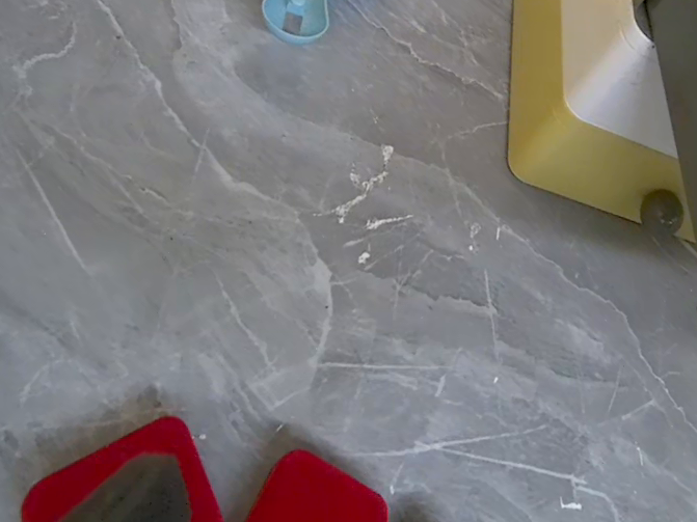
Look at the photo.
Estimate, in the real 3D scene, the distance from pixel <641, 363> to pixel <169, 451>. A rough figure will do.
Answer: 27 centimetres
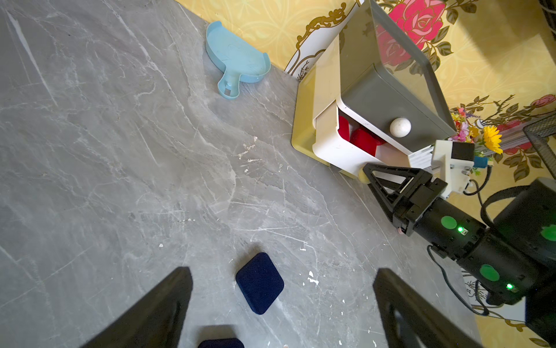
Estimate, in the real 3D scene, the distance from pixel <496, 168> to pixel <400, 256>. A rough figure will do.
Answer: 52 centimetres
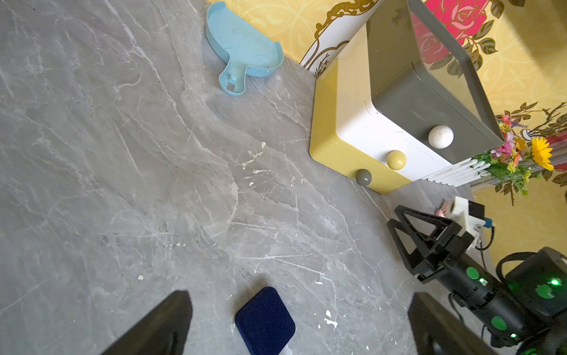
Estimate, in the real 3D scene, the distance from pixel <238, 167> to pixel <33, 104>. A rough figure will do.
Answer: 21 centimetres
